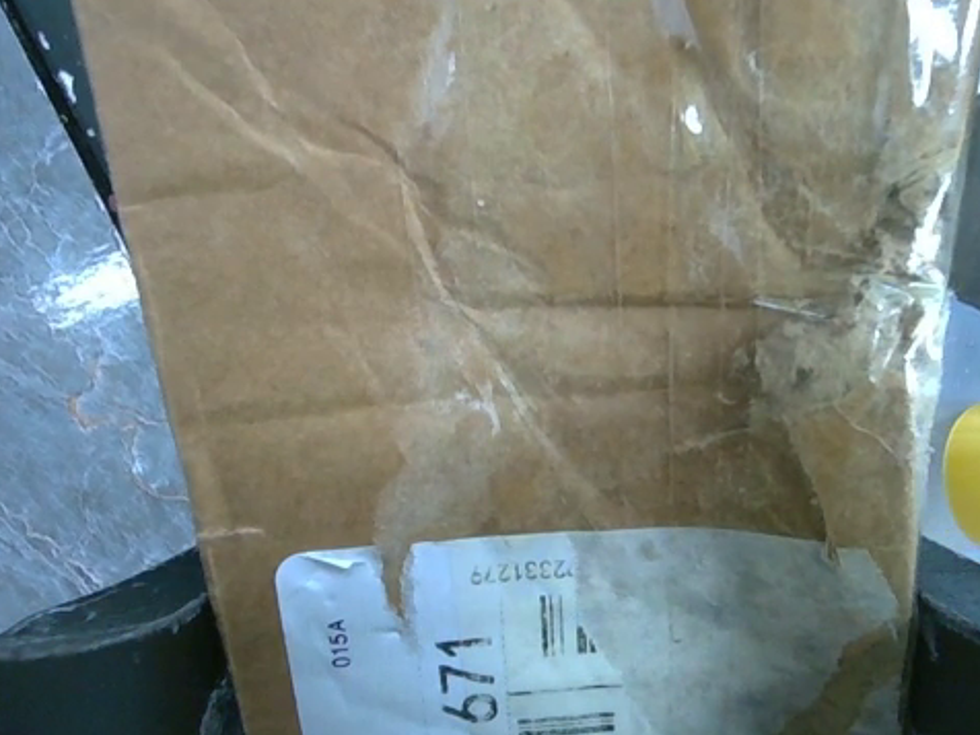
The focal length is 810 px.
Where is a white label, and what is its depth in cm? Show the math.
Position in the image: (544, 713)
Endpoints: (298, 704), (815, 689)
Apparent size = √((815 − 298)² + (704 − 689)²) = 517 px
Actual size ≈ 5.0 cm
Depth = focal length × actual size ÷ apparent size = 810 × 5.0 ÷ 517 = 7.8 cm
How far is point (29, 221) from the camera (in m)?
0.29
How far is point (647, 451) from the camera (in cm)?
7.1
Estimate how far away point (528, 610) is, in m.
0.07
